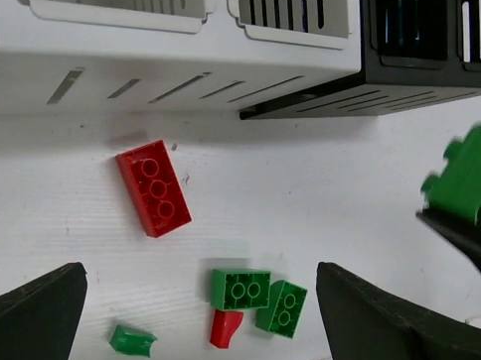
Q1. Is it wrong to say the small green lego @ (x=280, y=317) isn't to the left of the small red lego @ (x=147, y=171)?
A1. no

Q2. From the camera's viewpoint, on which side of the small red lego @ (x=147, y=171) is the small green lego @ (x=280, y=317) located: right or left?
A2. right

